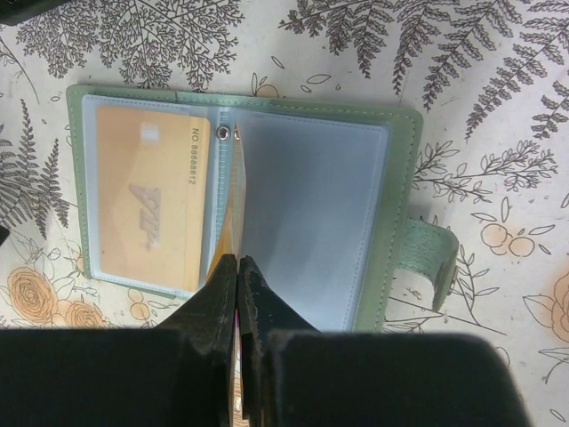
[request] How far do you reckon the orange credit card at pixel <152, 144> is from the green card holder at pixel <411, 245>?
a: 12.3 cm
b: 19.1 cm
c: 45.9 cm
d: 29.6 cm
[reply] a
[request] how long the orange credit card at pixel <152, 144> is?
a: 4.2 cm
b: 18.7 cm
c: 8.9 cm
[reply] c
